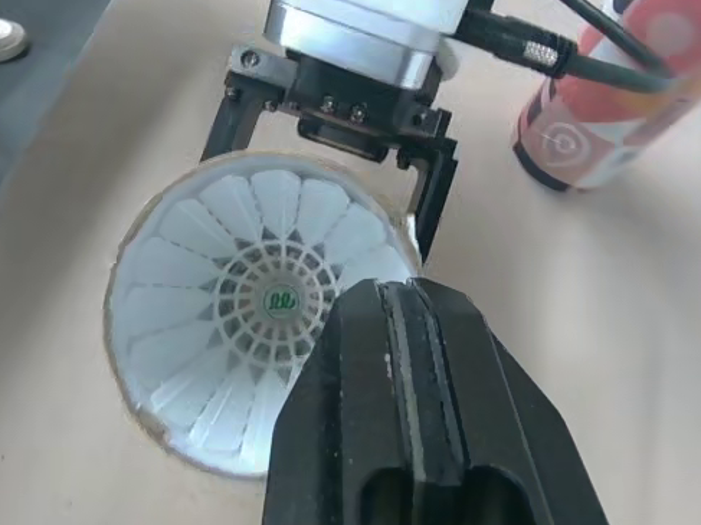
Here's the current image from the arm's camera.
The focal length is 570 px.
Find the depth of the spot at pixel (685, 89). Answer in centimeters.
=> Estimated at 23.3cm.
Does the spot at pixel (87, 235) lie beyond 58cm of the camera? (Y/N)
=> N.
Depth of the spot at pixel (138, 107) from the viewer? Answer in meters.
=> It's 0.277m away.
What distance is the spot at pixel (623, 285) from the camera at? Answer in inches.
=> The depth is 11.7in.
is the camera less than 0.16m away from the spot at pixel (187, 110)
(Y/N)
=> N.
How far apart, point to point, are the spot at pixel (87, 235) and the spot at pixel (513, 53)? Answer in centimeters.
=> The distance is about 19.1cm.
